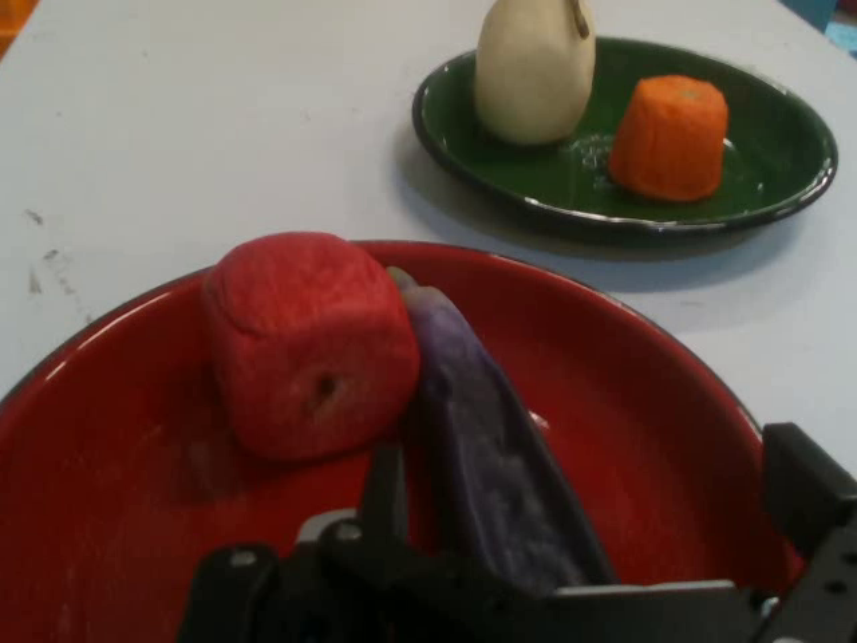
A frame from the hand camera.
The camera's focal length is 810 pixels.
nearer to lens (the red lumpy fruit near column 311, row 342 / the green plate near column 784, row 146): The red lumpy fruit.
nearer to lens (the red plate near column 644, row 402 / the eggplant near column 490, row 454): The eggplant.
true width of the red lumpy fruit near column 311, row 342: 6cm.
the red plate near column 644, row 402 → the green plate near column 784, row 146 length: 23cm.
